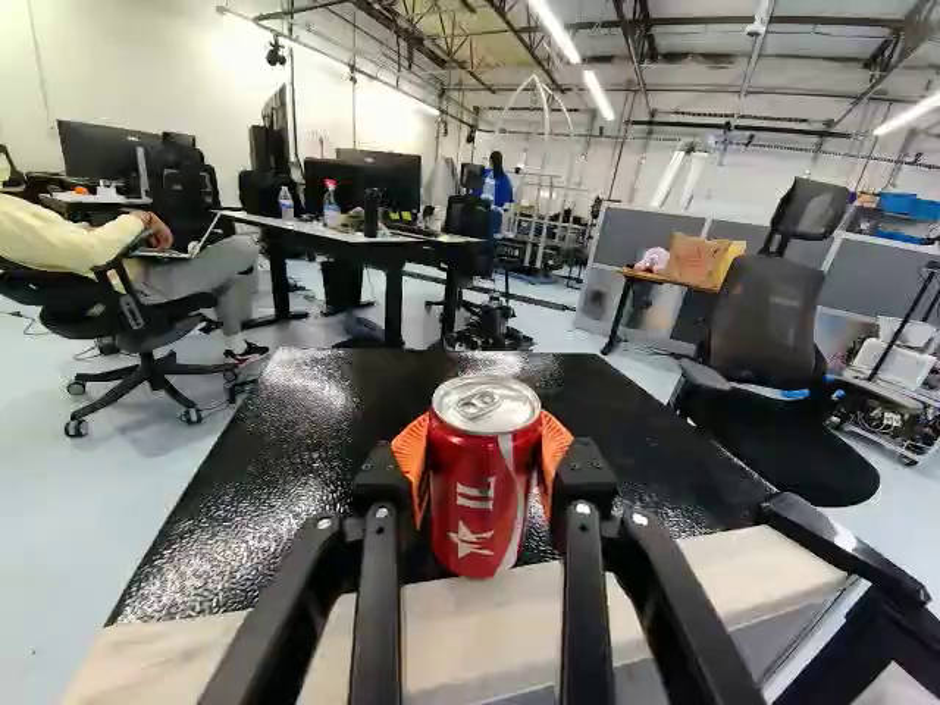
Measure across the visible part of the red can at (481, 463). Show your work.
Real span ≈ 11.0 cm
Edges: (475, 576), (487, 376)
Apparent span = √((487 - 475)² + (576 - 376)²) = 200 px
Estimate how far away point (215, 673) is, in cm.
8.0
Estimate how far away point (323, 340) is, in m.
2.580
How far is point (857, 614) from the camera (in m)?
0.233
